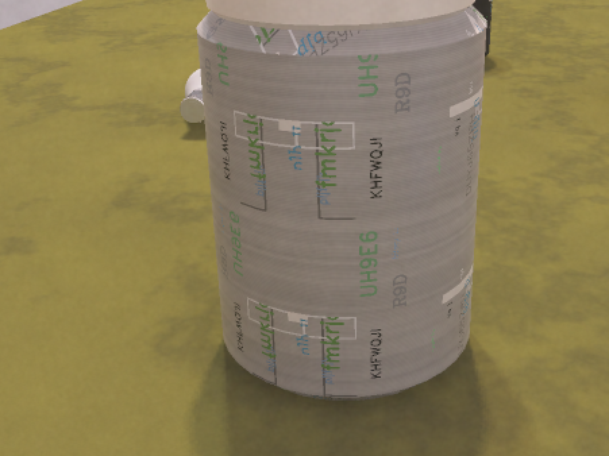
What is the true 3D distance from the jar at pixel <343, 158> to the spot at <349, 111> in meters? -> 0.013
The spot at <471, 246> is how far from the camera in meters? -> 0.251
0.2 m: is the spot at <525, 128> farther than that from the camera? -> Yes
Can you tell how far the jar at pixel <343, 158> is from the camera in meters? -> 0.210
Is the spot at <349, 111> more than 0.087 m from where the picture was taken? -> Yes
